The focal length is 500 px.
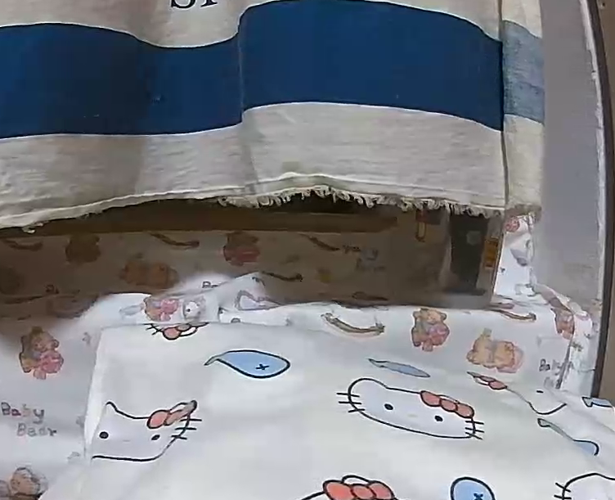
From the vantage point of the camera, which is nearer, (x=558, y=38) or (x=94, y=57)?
(x=94, y=57)

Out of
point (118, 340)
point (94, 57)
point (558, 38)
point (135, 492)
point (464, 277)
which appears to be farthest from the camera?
point (558, 38)

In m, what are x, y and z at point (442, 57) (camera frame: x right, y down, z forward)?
(0.076, -0.113, 0.267)

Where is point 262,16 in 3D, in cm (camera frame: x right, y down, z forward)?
(-2.3, -13.4, 26.4)

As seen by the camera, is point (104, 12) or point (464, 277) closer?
point (104, 12)

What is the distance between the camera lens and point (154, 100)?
12.15 inches

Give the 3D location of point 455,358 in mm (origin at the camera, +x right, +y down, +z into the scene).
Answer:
(103, 71, 333)

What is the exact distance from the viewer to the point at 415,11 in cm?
26.1

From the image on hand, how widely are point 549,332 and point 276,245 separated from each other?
23.1 centimetres

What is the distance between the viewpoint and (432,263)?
1.162 feet

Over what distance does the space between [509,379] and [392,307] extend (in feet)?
0.35

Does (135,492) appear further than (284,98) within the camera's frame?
No

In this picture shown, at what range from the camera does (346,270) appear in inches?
16.03

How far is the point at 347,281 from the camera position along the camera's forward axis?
0.40 meters

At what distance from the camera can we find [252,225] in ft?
1.38

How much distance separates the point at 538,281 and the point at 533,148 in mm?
203

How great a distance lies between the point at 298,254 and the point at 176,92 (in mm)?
171

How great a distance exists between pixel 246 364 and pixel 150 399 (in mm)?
39

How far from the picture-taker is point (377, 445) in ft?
0.51

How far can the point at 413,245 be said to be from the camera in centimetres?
37.0

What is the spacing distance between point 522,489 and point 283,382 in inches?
3.73

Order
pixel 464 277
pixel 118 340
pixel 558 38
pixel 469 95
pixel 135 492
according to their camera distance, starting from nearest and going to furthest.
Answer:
1. pixel 135 492
2. pixel 118 340
3. pixel 469 95
4. pixel 464 277
5. pixel 558 38

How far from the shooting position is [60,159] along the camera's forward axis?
235 millimetres
